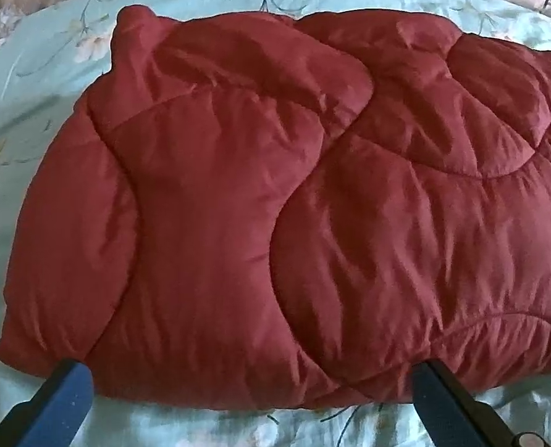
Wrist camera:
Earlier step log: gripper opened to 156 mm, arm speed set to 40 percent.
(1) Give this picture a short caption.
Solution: Red quilted fabric on floral cloth
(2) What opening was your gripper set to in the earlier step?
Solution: 156 mm
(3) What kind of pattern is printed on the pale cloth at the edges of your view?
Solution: Floral
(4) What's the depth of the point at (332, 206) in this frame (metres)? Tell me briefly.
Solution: Approximately 0.173 meters.
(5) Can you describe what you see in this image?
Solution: A dark red, padded piece of fabric with curved stitching lies on a pale blue floral cloth, with two dark gripper fingers showing at the bottom.
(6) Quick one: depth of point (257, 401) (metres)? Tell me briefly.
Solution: Maybe 0.159 meters.
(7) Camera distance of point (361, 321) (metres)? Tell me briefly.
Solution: Somewhere near 0.148 meters.
